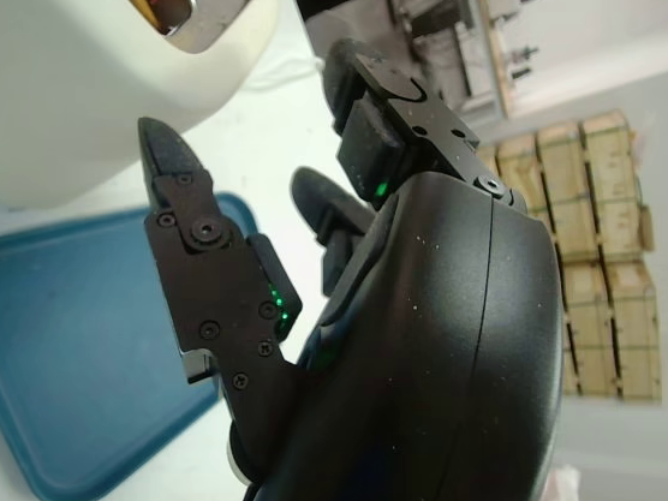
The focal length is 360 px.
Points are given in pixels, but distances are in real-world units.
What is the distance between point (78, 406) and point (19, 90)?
166 mm

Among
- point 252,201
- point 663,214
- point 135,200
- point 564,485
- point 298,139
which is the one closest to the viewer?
point 135,200

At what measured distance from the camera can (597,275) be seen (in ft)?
9.307

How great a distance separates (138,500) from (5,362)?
11.3 cm

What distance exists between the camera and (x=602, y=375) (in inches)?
116.73

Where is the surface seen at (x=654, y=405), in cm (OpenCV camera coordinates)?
(244.1, 118.4, 287.6)

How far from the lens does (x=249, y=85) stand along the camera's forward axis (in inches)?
14.59

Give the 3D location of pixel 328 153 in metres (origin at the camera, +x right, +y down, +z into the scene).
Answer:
(-0.008, -0.127, 0.475)

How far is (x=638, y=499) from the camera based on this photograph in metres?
3.060

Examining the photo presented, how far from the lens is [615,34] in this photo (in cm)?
263.9

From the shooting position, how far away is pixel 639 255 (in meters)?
2.699

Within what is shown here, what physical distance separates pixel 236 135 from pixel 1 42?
247 mm

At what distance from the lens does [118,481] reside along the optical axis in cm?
19.3

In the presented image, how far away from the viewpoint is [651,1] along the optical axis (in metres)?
2.477

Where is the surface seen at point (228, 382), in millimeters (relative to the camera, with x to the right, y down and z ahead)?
(-20, 25, 67)

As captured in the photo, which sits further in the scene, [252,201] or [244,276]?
[252,201]

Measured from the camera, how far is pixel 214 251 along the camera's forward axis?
0.079 metres

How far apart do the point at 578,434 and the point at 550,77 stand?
296.4cm

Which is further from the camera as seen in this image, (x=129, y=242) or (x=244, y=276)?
(x=129, y=242)

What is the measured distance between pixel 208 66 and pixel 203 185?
0.056m

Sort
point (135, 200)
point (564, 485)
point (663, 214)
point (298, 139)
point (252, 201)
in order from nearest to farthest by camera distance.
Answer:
point (135, 200) → point (252, 201) → point (298, 139) → point (564, 485) → point (663, 214)

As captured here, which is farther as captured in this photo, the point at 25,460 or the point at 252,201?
the point at 252,201
